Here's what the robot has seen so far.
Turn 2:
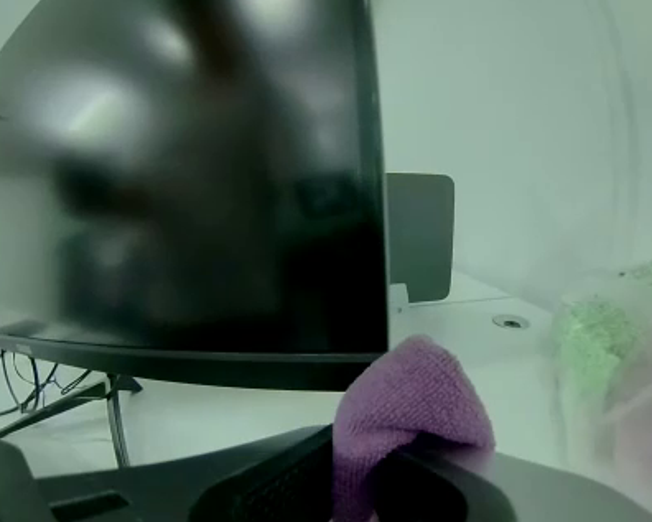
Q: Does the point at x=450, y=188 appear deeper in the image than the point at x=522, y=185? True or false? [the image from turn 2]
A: False
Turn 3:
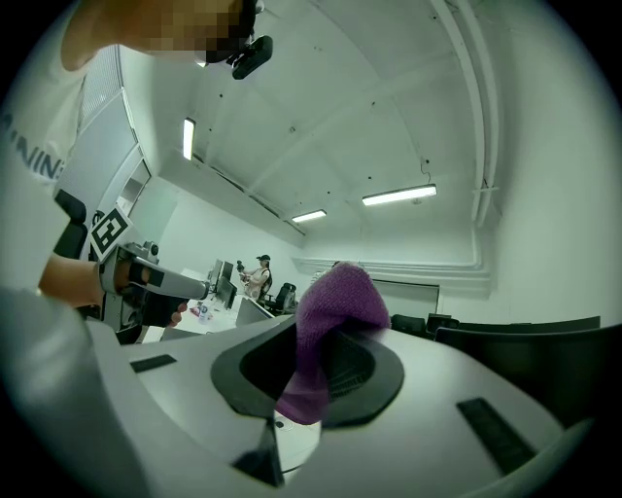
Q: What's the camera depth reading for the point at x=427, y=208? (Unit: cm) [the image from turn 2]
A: 43.8 cm or so.
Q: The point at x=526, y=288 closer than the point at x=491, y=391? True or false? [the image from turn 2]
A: False
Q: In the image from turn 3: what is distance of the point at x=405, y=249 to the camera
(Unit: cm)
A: Around 304.2 cm.
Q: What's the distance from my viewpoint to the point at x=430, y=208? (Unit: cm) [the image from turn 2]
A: It's about 43.8 cm away.
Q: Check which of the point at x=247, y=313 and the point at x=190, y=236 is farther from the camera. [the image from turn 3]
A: The point at x=190, y=236 is further.
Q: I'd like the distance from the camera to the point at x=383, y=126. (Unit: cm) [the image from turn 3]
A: About 163.4 cm from the camera.
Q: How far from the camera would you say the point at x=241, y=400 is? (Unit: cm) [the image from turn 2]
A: 22.4 cm, roughly.
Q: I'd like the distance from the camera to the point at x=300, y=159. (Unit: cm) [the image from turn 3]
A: It's roughly 270.7 cm from the lens.
